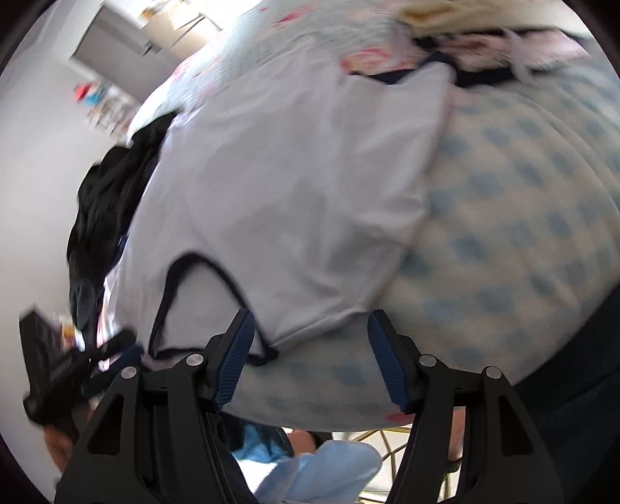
(1) Can you measure the surface at (x=328, y=57) to the spot located at (x=201, y=302) (centimetres)?
Solution: approx. 31.9 centimetres
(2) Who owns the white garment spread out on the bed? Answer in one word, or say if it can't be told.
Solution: Unknown
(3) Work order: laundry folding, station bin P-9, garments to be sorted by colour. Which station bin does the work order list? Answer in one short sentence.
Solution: The work order lists station bin P-9.
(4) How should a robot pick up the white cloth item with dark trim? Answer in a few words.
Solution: Pinch an edge and lift gently.
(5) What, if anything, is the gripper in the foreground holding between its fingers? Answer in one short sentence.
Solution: The gripper isn't holding anything between its open fingers.
